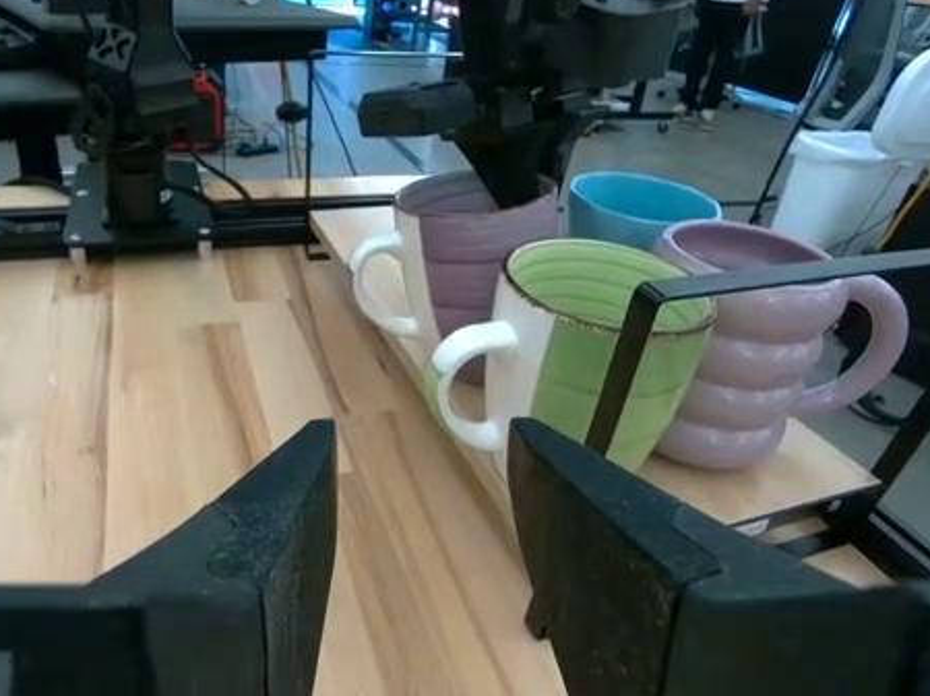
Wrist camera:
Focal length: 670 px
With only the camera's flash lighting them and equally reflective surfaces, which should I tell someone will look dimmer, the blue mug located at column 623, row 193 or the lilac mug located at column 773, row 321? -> The blue mug
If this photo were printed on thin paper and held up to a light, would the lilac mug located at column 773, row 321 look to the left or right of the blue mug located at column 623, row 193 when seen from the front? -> Right
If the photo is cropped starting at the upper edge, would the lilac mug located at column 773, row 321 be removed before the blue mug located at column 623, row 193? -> No
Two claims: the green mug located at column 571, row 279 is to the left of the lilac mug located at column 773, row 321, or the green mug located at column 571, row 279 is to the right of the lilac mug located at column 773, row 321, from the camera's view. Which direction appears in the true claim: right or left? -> Left
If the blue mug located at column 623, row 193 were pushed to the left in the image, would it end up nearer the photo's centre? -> Yes
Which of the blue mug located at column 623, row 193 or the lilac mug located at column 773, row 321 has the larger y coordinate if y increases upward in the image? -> The blue mug
